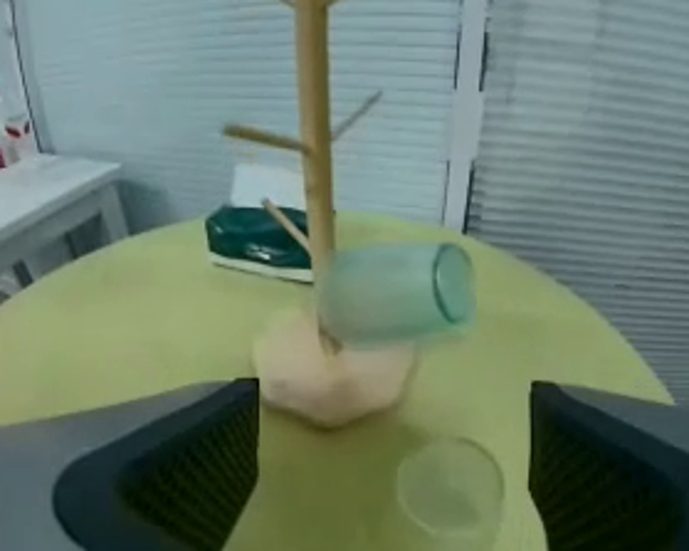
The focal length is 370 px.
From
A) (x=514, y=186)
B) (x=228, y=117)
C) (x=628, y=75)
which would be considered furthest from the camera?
(x=228, y=117)

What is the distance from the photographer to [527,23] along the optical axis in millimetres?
396

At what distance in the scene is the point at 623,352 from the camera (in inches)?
13.13

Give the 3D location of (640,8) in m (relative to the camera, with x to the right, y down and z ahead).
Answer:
(0.394, -0.346, 0.322)

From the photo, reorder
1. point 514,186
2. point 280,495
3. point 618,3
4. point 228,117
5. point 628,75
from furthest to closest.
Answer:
point 228,117 > point 514,186 > point 628,75 > point 618,3 > point 280,495

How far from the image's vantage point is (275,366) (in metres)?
0.354

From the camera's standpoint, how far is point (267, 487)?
275 mm

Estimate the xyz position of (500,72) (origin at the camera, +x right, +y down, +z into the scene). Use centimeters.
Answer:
(22.0, -28.6, 45.0)

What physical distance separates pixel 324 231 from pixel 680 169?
560 mm

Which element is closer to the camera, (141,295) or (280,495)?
(280,495)

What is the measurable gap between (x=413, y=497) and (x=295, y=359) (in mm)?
161

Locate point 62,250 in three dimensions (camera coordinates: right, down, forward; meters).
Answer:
(-0.801, -0.042, 0.955)

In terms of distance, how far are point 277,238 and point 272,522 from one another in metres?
0.303

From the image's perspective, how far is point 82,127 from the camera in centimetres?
77.2

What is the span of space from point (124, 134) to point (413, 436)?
0.825 meters

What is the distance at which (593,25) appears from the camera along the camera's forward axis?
0.362m

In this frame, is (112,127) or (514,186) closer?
(514,186)

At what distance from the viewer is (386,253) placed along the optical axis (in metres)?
0.253

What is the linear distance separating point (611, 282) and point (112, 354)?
75.0 centimetres

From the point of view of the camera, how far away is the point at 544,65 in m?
0.420

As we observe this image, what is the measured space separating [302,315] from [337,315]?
155 millimetres

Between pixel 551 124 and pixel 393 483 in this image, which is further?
pixel 551 124

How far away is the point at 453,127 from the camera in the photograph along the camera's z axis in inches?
20.86
